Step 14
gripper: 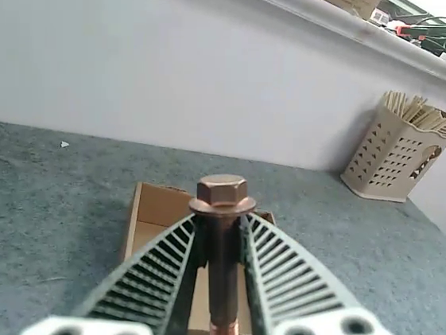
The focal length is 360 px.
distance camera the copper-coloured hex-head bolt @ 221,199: about 11.9 cm
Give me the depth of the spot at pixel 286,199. about 55.5 cm
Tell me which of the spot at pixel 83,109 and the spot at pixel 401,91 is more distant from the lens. the spot at pixel 401,91
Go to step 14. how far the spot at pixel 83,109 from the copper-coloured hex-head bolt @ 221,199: about 39.9 cm
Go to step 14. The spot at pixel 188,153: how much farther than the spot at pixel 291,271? about 46.1 cm
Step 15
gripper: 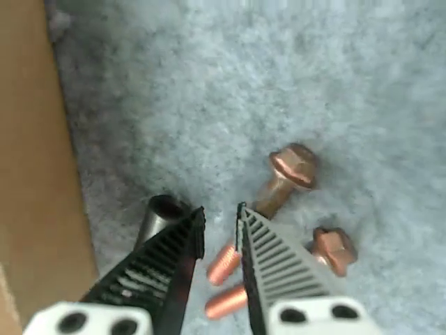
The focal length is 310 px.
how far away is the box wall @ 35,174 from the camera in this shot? about 10.7 cm
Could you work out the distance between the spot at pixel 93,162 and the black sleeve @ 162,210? about 3.4 cm
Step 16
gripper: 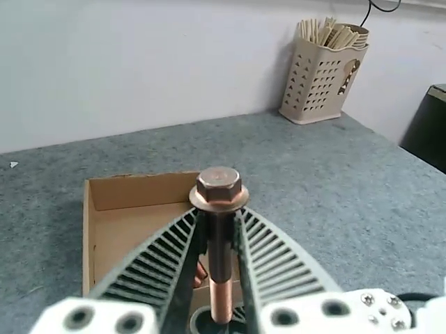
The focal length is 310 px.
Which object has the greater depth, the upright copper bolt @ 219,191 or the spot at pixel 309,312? the upright copper bolt @ 219,191
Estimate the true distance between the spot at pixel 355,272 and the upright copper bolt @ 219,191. about 32.4 cm
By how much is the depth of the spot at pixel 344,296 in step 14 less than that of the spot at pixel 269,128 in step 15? 3.0 cm
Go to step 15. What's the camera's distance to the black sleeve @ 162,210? about 12.4 cm
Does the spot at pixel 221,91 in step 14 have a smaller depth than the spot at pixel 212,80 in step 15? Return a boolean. false
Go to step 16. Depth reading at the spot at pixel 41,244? about 32.7 cm
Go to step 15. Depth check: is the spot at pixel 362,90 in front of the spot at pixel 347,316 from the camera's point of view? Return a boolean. false
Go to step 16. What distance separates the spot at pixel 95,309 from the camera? about 7.4 cm
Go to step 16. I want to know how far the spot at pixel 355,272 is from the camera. about 37.1 cm
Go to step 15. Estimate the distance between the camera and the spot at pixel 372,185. about 11.9 cm
